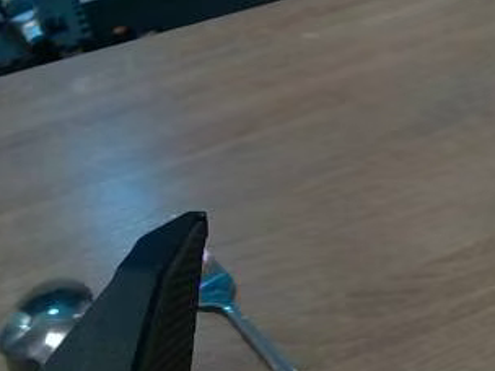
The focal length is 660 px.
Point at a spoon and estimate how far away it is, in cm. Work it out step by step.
Pixel: (49, 311)
Edges: (8, 364), (72, 280)
Size in the image = √((72 - 8)² + (364 - 280)²) = 106 px
Physical size ≈ 4.4 cm
Depth = focal length · physical size / size in the image = 660 · 4.4 / 106 = 27.4 cm
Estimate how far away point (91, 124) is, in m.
0.463
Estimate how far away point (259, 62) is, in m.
0.519
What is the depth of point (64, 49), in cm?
140.9
